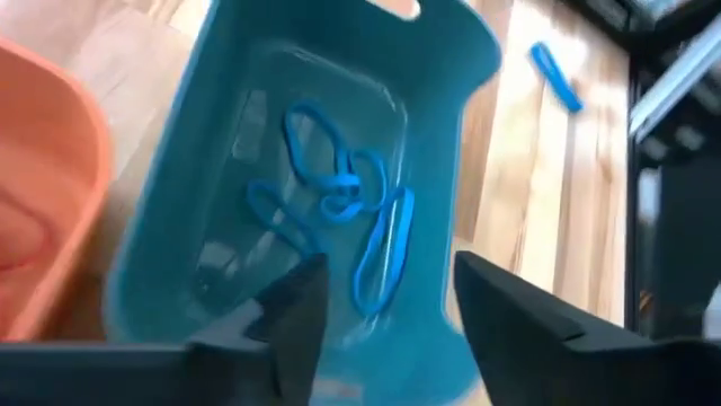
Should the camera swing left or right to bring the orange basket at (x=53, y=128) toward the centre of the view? left
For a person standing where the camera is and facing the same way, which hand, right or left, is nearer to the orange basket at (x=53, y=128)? left
